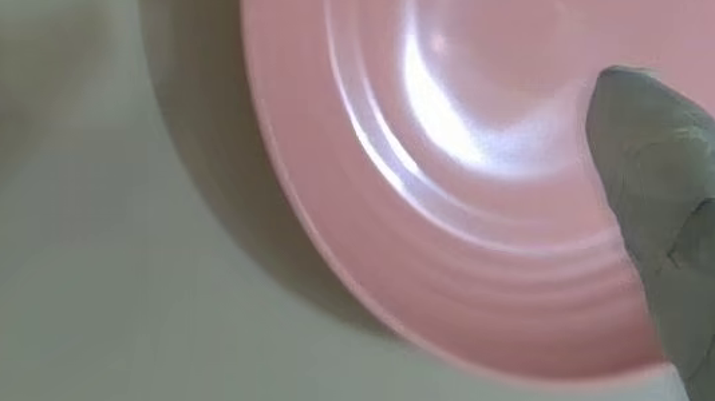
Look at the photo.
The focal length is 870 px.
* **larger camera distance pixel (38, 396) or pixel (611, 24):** pixel (611, 24)
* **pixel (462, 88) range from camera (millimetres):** 238
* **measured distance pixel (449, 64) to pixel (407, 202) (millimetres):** 38
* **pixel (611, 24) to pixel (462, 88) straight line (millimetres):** 51
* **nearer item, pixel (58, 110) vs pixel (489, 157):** pixel (58, 110)
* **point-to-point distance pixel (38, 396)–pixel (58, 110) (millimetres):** 67
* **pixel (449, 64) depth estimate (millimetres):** 235
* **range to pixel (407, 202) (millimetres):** 230
